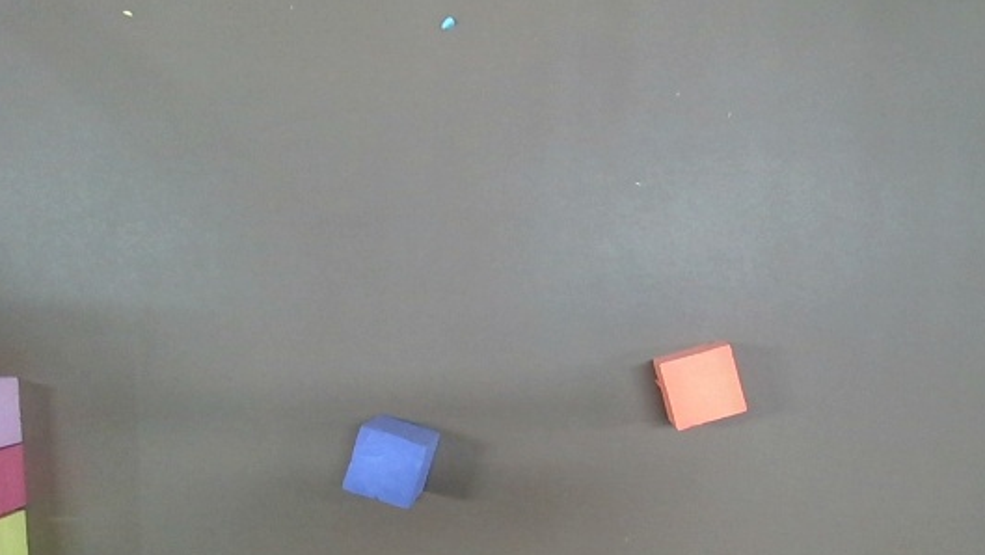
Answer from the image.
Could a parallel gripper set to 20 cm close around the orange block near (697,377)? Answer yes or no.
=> yes
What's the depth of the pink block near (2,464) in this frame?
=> 65 cm
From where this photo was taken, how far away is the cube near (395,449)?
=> 61 cm
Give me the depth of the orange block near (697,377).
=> 60 cm
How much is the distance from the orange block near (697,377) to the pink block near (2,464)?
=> 63 cm
